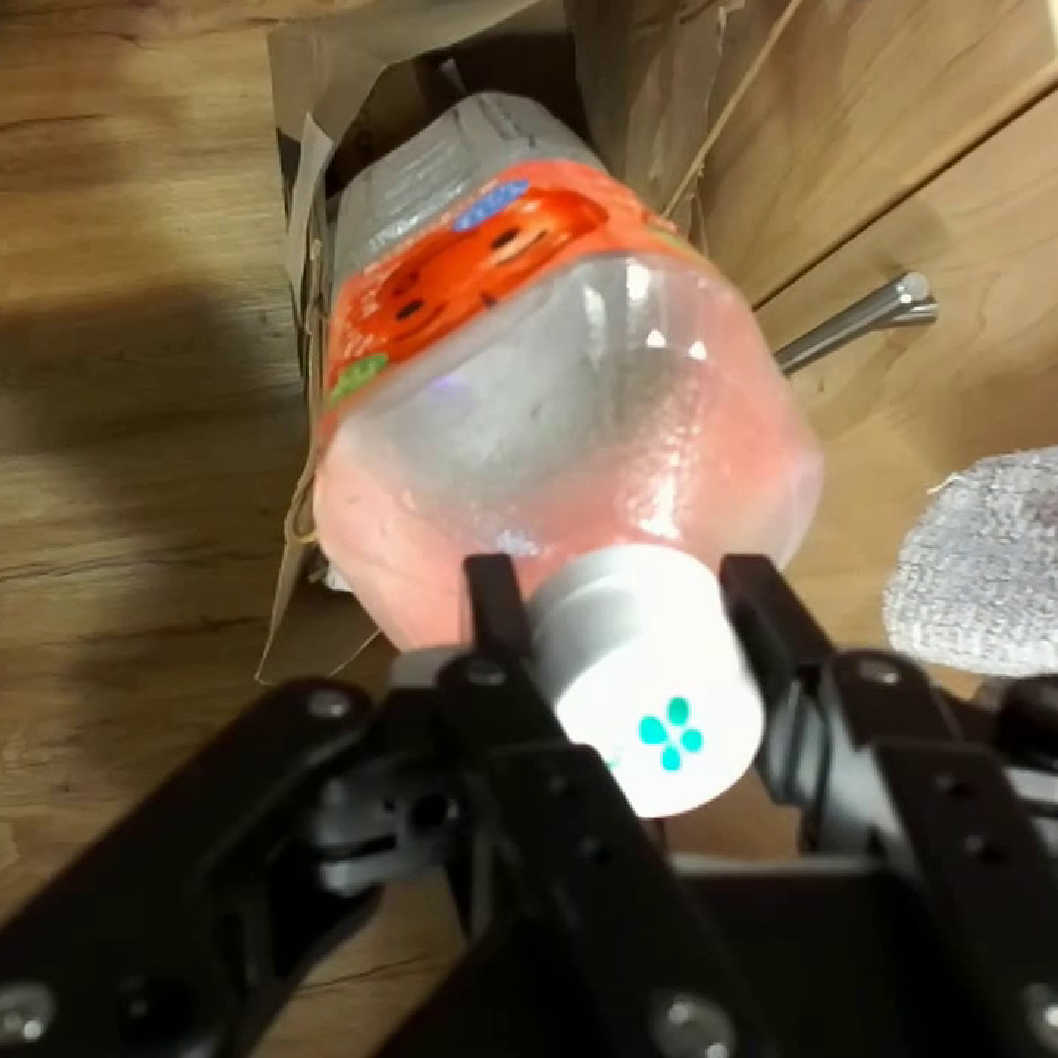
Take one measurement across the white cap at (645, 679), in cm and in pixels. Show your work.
Physical span ~ 3.9 cm
Endpoints: (597, 551), (693, 806)
Span in pixels = sqrt((693 - 597)**2 + (806 - 551)**2) = 272 px
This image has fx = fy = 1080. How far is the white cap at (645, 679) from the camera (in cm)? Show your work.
Distance = focal length * physical span / span in pixels = 1080 * 3.9 / 272 = 15.5 cm
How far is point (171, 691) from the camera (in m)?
0.935
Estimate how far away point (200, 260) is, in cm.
96.1
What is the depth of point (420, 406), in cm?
19.4
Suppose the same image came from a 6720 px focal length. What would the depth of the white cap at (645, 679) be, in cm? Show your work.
Distance = focal length * physical span / span in pixels = 6720 * 3.9 / 272 = 96.4 cm
